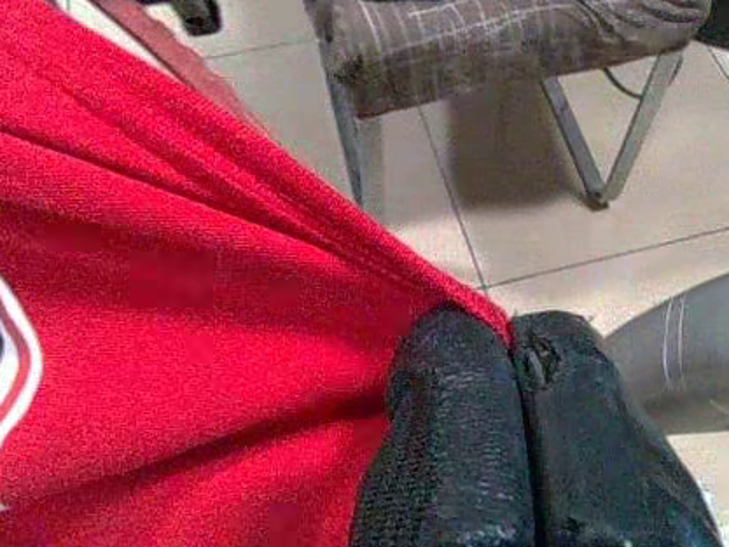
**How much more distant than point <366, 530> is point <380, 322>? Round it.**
0.04 m

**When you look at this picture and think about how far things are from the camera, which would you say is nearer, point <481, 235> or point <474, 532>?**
point <474, 532>

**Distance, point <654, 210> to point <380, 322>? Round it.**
1.02 m

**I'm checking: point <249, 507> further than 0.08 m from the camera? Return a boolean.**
true

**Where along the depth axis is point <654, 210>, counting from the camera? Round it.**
1.02 m

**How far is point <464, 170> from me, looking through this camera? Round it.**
1.06 m

